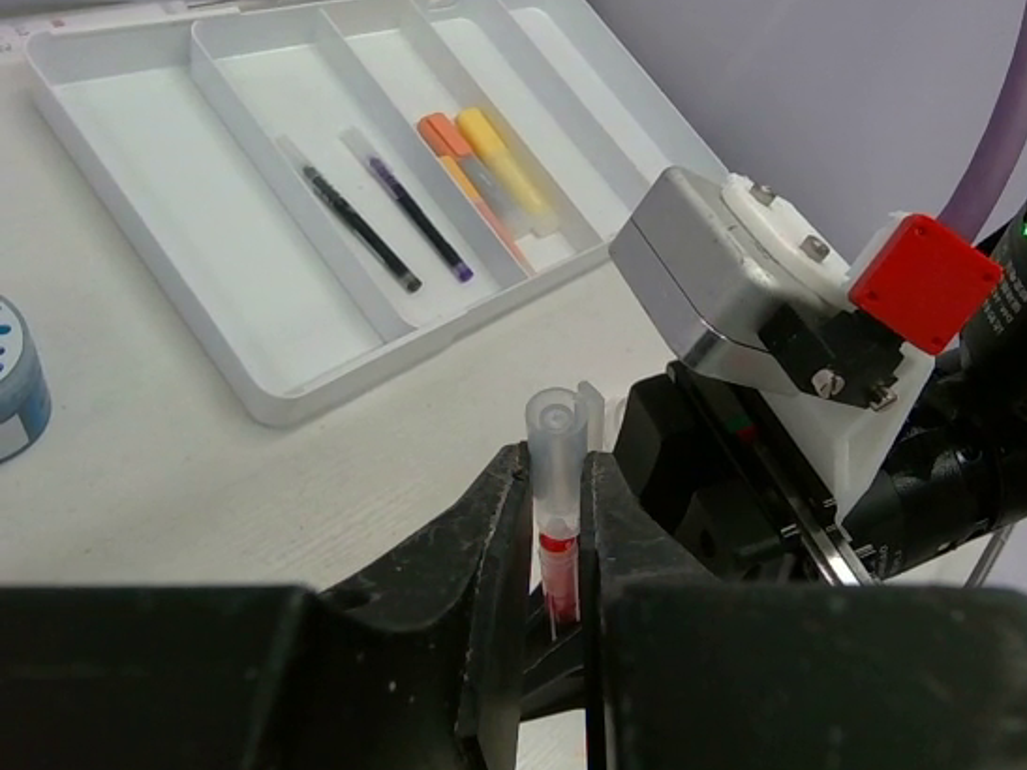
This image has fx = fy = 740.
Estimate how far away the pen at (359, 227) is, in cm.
51.6
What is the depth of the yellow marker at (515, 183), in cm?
58.0
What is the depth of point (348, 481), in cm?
42.8
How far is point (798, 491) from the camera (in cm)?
17.4
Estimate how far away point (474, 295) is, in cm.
52.1
